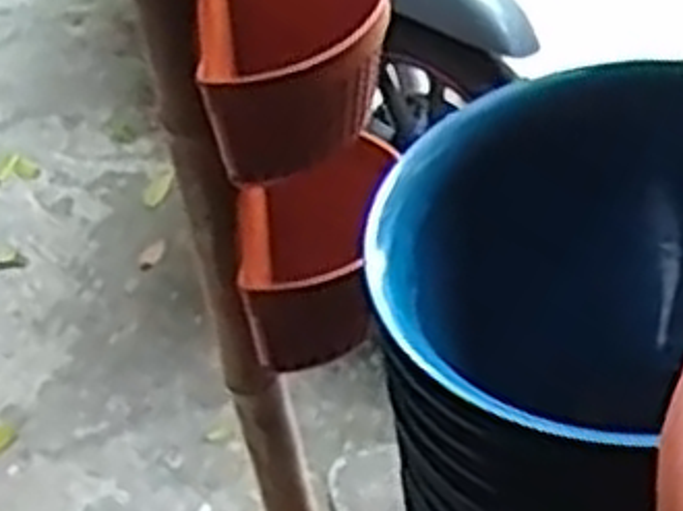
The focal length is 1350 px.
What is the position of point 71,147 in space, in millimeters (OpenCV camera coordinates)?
(-488, -196, 2457)

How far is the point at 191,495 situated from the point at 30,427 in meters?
0.273

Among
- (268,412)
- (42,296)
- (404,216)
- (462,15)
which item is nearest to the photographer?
(404,216)

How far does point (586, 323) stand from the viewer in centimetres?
78.7

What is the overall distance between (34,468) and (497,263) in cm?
121.8

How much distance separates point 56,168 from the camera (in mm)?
2420

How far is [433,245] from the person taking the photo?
0.790 meters

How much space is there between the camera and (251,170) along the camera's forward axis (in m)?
0.866

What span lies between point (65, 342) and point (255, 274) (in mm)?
1157

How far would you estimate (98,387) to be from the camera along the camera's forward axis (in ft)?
6.511

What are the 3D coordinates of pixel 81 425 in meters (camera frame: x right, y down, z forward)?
(-0.363, 0.235, 1.940)

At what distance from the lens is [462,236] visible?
79.5 centimetres

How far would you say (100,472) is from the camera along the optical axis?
1.868 m

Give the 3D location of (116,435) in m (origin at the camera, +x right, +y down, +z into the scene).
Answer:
(-0.317, 0.253, 1.961)

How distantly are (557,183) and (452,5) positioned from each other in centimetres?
96.2

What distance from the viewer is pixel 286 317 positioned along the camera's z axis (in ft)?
3.184

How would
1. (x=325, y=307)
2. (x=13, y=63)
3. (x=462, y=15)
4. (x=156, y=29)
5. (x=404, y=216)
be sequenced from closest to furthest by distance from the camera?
(x=404, y=216) → (x=156, y=29) → (x=325, y=307) → (x=462, y=15) → (x=13, y=63)

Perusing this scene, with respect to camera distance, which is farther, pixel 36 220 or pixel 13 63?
pixel 13 63

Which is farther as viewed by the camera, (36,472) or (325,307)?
(36,472)

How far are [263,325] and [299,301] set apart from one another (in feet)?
0.104

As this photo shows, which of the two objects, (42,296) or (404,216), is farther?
(42,296)

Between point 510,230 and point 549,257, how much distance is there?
2.8 centimetres

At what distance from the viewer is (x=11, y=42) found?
281.6 cm
